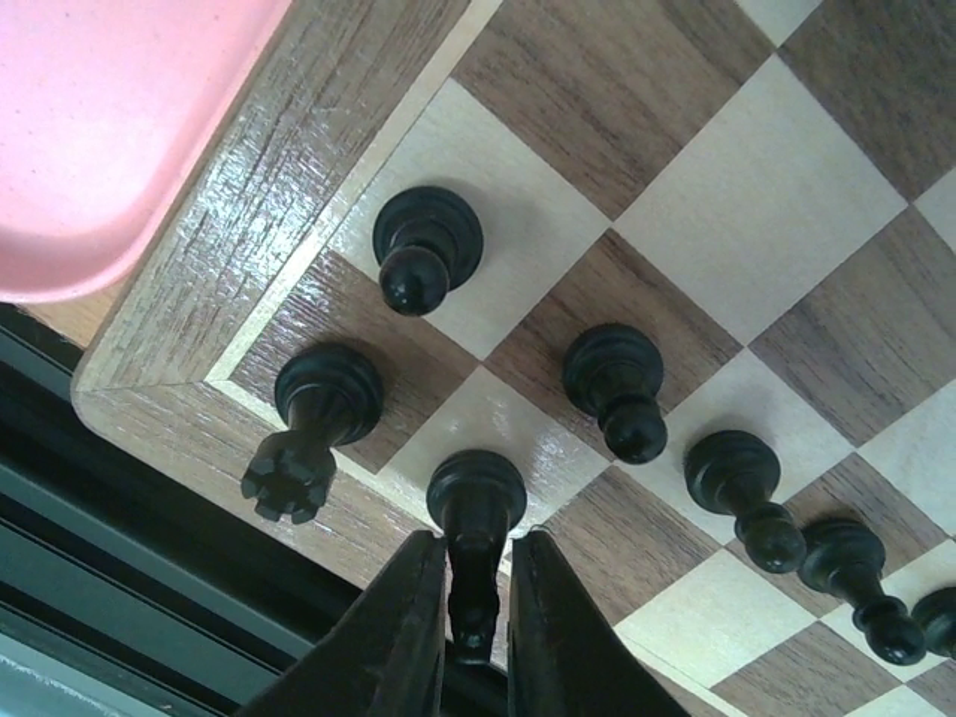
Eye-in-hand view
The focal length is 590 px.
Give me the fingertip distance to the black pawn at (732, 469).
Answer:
The distance separating the black pawn at (732, 469) from the fingertips is 43 mm.
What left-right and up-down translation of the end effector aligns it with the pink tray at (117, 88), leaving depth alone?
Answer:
Before approaching the pink tray at (117, 88), the arm must first move 63 mm left and 70 mm up.
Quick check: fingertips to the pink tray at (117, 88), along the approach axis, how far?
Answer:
The fingertips would draw even with the pink tray at (117, 88) after a forward move of 36 mm.
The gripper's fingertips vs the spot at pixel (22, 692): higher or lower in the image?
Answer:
The gripper's fingertips are higher in the image.
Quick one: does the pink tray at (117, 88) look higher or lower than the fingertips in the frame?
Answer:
In the frame, the pink tray at (117, 88) appears higher than the fingertips.
